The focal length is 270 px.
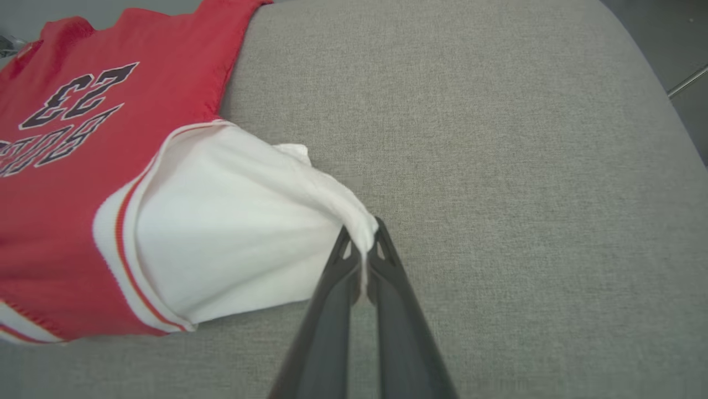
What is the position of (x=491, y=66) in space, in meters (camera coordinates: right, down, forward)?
(0.112, -0.107, 0.217)

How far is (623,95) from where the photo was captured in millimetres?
203

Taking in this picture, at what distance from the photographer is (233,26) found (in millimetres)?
258

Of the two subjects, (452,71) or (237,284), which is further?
(452,71)

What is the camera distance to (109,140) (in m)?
0.175

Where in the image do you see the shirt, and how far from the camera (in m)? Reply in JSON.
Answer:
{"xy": [83, 166], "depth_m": 0.158}

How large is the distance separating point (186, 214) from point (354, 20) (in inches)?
9.29

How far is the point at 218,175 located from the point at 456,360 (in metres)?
0.155

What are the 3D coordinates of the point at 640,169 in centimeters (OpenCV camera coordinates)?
(19.6, -2.0, 17.7)

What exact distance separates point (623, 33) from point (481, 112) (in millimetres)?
185

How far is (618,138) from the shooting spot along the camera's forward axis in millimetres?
187

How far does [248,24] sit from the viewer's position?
270 mm

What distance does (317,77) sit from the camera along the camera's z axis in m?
0.225

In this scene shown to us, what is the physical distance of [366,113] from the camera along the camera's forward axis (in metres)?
0.205

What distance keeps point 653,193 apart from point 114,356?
0.362 meters

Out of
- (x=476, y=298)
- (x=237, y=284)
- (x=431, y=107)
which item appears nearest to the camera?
(x=237, y=284)

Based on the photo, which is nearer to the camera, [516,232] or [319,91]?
[516,232]

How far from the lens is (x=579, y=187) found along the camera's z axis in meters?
0.174
